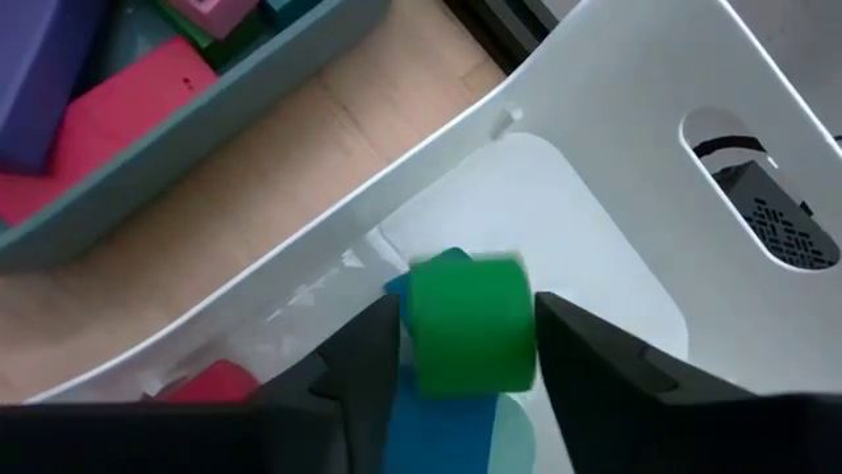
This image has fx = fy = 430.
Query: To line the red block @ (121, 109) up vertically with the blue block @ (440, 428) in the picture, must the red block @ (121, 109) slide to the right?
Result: yes
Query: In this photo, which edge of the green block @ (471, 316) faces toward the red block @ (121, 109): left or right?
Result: left
